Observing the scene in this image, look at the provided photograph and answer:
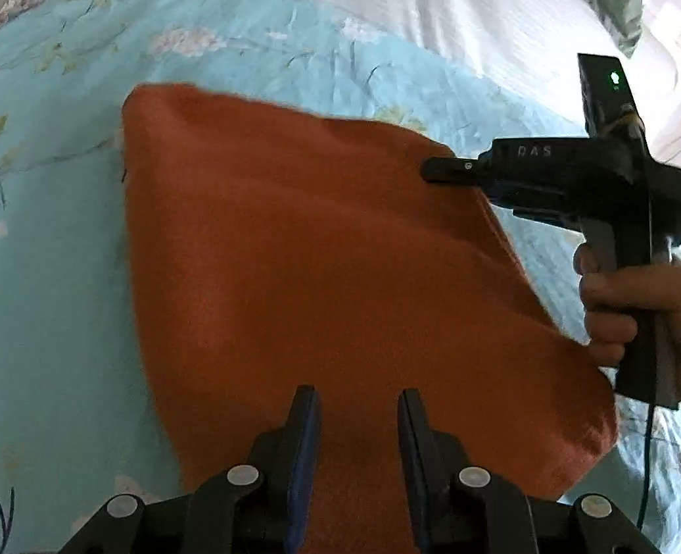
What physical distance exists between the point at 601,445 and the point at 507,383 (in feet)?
0.26

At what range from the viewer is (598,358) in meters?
0.20

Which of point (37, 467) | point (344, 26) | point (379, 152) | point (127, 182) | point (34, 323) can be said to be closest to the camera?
point (37, 467)

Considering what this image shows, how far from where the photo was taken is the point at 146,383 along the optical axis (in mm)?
159

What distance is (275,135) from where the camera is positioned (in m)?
0.26

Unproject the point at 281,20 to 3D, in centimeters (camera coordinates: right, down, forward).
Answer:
(-7.6, -31.7, 42.8)

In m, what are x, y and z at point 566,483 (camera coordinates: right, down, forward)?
(0.119, 0.108, 0.170)

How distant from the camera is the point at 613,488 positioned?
206mm

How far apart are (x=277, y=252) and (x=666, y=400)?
0.743 ft

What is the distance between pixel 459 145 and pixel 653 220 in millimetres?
298

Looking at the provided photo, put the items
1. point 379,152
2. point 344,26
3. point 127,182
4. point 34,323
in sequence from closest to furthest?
point 34,323 < point 127,182 < point 379,152 < point 344,26

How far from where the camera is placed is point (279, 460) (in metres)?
0.08

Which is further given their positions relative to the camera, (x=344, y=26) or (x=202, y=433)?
(x=344, y=26)

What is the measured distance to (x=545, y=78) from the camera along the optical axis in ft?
2.04

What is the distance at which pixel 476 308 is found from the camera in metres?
0.22

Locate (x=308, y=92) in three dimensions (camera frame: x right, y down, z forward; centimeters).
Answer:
(-3.2, -18.0, 36.8)

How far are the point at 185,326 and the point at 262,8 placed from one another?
45.5 centimetres

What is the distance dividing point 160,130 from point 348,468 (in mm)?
213

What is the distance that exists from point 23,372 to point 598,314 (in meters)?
0.29

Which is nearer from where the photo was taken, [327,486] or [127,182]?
[327,486]

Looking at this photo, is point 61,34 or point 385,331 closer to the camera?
point 385,331

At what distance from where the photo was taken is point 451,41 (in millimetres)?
549

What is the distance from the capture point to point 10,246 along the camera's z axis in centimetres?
16.9
